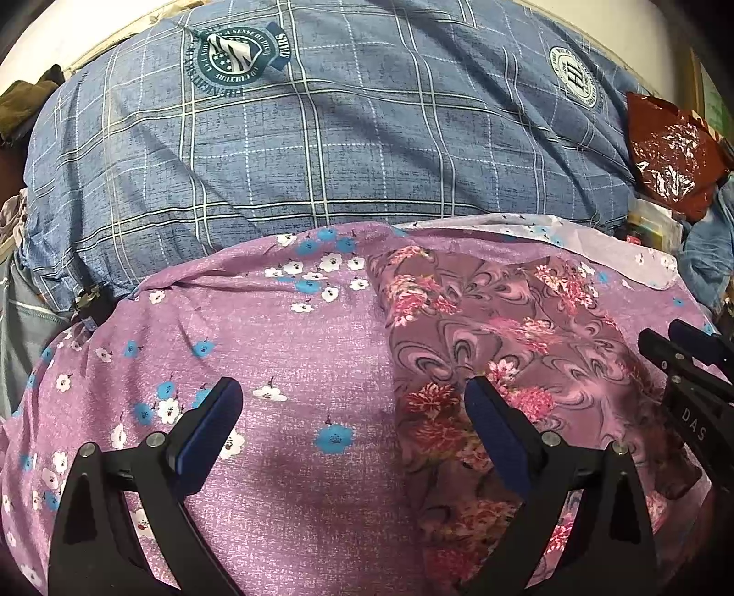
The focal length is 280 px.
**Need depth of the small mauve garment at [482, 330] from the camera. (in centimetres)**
Approximately 16.9 centimetres

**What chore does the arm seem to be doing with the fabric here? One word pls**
Folding

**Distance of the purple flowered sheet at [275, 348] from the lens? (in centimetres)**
Approximately 22.6 centimetres

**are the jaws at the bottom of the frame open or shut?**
Open, nothing between the tips

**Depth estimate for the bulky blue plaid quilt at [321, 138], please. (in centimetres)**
Approximately 28.3 centimetres

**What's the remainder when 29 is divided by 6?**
The remainder is 5.

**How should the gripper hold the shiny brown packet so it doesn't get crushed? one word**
Gently

